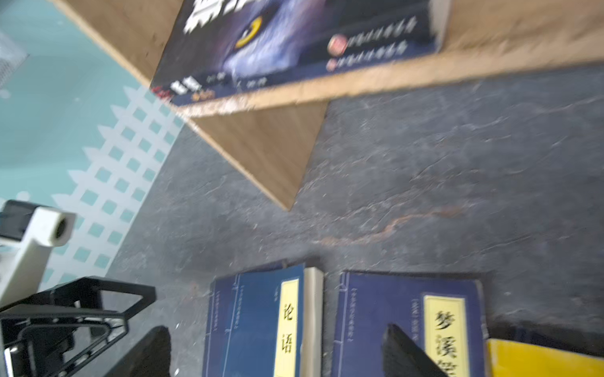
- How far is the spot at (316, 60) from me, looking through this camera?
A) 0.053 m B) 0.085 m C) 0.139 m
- C)
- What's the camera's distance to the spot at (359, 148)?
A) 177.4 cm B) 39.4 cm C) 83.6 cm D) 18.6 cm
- B)
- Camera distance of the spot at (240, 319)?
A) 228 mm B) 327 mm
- B)
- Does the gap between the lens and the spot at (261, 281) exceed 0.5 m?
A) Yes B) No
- B)
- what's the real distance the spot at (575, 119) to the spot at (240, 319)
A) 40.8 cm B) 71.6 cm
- A)
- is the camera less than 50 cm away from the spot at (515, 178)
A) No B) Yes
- B)
